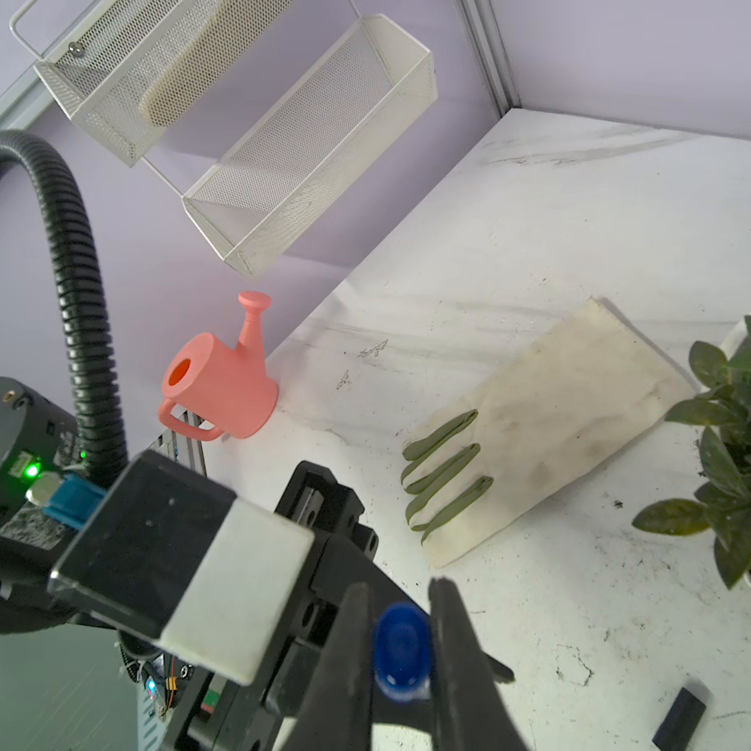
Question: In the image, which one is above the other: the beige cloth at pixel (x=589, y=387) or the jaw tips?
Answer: the beige cloth at pixel (x=589, y=387)

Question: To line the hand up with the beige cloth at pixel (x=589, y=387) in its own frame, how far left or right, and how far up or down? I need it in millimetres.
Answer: right 171 millimetres and down 94 millimetres

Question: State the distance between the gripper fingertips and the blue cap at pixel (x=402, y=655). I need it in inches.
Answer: 0.7 inches

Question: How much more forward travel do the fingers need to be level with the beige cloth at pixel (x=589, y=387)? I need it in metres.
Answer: 0.254 metres

